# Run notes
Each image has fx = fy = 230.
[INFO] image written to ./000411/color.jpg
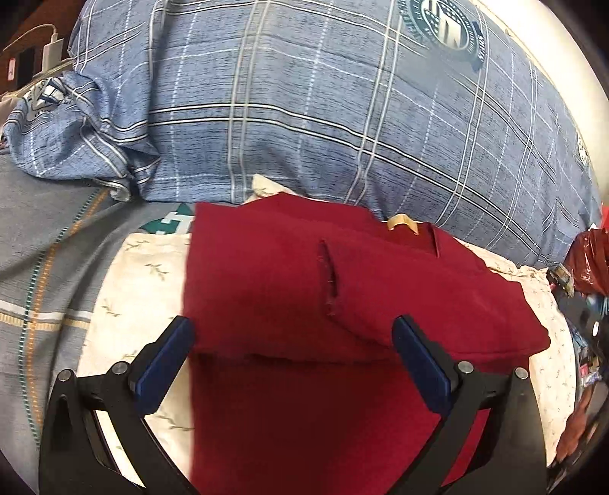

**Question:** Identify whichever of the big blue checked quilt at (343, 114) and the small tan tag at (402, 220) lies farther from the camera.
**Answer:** the small tan tag

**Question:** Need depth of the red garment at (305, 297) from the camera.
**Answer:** 0.160 metres

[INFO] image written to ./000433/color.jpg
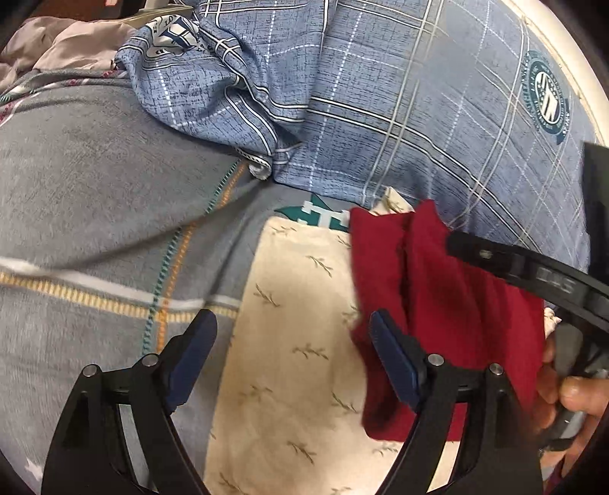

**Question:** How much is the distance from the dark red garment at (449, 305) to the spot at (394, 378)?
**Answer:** 0.136 metres

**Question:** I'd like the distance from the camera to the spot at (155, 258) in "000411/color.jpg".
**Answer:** 0.186 metres

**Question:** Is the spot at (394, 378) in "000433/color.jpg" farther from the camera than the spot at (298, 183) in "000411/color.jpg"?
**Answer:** no

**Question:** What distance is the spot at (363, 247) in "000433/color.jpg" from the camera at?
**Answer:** 0.205 metres

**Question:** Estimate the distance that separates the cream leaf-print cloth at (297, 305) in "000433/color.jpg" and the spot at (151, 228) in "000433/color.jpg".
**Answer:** 0.122 metres

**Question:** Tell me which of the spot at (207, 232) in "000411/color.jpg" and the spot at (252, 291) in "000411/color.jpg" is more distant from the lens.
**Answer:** the spot at (207, 232) in "000411/color.jpg"

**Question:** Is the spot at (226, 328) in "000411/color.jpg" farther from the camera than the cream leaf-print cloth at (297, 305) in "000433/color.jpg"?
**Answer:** no

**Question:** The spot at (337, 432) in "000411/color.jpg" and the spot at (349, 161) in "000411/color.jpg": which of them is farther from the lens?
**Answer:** the spot at (349, 161) in "000411/color.jpg"

